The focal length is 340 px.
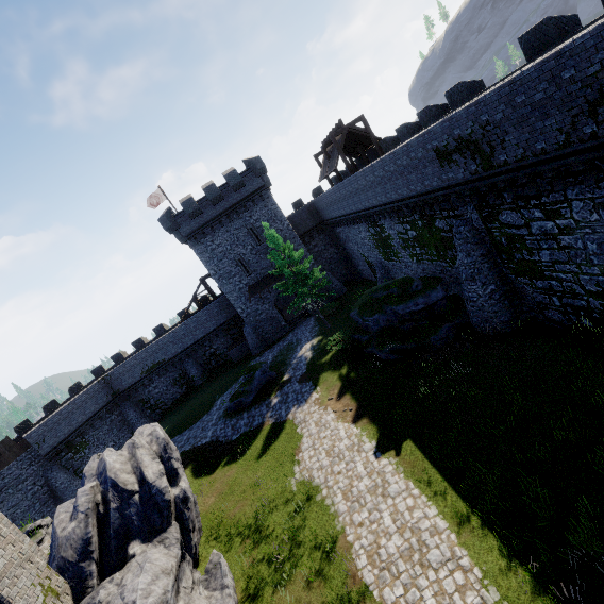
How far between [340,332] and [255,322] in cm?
1461

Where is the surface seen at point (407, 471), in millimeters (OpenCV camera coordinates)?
(4034, 6436, 13106)

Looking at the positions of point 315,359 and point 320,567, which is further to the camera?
point 315,359

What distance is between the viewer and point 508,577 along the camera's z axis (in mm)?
8650

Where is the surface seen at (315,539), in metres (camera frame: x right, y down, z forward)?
(0.49, 8.65, 12.70)

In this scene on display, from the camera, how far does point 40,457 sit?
33.5m

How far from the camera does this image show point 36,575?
9963 mm

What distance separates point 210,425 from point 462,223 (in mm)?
22193

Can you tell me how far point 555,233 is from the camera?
12.0 metres

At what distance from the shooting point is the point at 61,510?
12.5m

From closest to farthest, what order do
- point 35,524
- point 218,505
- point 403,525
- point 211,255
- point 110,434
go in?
point 403,525
point 218,505
point 35,524
point 211,255
point 110,434

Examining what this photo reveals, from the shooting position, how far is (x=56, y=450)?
113 feet

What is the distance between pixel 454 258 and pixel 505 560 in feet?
46.8

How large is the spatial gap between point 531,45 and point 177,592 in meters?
22.6

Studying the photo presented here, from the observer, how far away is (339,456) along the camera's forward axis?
51.8 ft

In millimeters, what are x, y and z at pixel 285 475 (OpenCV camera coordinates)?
(-785, 8311, 16628)

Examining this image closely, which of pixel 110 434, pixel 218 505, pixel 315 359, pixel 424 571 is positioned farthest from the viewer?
pixel 110 434

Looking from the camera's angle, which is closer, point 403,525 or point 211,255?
point 403,525

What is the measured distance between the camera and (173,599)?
32.7ft

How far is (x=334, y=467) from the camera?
15.4m

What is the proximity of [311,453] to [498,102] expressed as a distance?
16.4 m

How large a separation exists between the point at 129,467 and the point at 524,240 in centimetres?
1806

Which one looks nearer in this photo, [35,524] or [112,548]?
[112,548]
